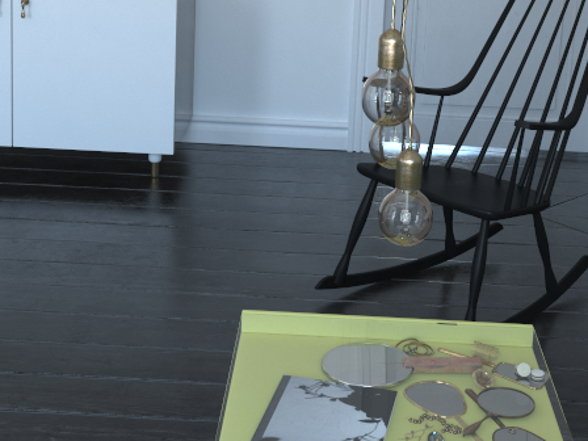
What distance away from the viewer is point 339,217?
4.12 metres

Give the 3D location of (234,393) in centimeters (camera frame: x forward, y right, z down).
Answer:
(976, -48, 137)

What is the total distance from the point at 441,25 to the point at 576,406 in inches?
85.2

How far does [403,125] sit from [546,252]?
190 centimetres

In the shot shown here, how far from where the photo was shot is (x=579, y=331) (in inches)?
132

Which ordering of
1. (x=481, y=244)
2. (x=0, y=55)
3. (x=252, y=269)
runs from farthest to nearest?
(x=0, y=55) > (x=252, y=269) > (x=481, y=244)

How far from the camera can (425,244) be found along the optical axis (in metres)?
3.92

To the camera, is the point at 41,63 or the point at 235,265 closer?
the point at 235,265

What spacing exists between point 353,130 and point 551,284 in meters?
1.55

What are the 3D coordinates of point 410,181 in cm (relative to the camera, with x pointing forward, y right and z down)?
(154, 15, -5)

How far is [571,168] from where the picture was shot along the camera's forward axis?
15.6 feet

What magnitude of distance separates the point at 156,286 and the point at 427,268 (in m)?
0.85

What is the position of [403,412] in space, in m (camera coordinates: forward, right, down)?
(10.56, 0.97, 1.66)

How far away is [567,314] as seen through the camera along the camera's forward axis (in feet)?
11.3

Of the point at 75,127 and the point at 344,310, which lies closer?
the point at 344,310

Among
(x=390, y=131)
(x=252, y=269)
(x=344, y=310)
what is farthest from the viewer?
(x=252, y=269)

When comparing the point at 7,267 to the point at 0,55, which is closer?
the point at 7,267

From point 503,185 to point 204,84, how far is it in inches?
68.2

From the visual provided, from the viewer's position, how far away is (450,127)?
4878mm

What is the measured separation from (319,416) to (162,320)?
704 cm

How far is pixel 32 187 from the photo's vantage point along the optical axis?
4.30 meters

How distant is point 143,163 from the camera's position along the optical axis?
4.60m

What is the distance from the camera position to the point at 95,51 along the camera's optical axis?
4203 mm
